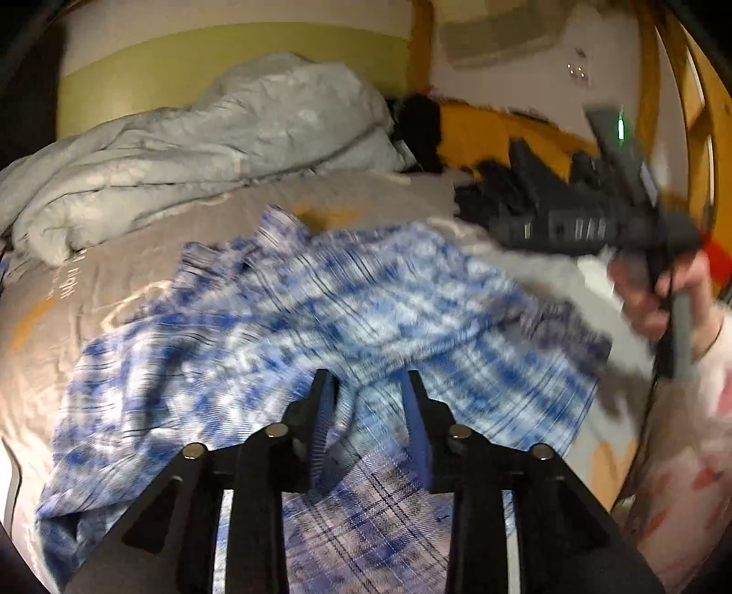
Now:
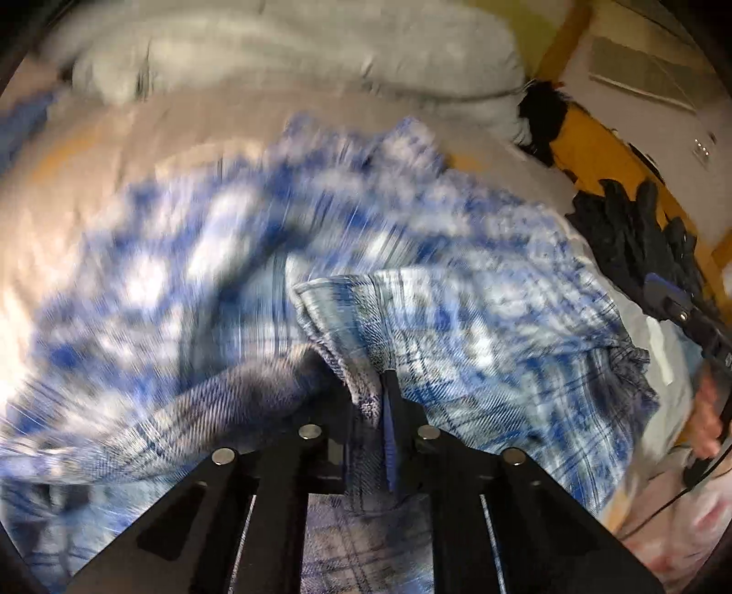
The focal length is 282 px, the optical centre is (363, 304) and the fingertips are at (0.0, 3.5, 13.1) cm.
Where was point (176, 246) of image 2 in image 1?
[123, 379]
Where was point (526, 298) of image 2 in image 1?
[395, 320]
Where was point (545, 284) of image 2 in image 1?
[417, 297]
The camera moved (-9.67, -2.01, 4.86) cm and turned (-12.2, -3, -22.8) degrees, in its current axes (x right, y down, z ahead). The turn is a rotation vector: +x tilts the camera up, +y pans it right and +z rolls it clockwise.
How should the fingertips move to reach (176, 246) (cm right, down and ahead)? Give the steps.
Same point in image 1: (123, 379)
Lens distortion: too large to triangulate
Depth ≈ 15.7 cm
Right of the camera ≈ -12.6 cm
Down from the camera ≈ -3.9 cm
From the fingertips = (right, down, depth) − fingertips = (-12.6, -3.9, 15.7) − (0.0, 3.5, 13.1) = (-12.6, -7.4, 2.6) cm
Between the fingers? no
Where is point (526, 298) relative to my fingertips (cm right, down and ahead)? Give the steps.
Same point in image 1: (395, 320)
Lens distortion: too large to triangulate
Depth ≈ 21.3 cm
Right of the camera ≈ 14.0 cm
Down from the camera ≈ -0.5 cm
From the fingertips = (right, down, depth) − fingertips = (14.0, -0.5, 21.3) − (0.0, 3.5, 13.1) = (14.0, -4.0, 8.2) cm
Between the fingers? no
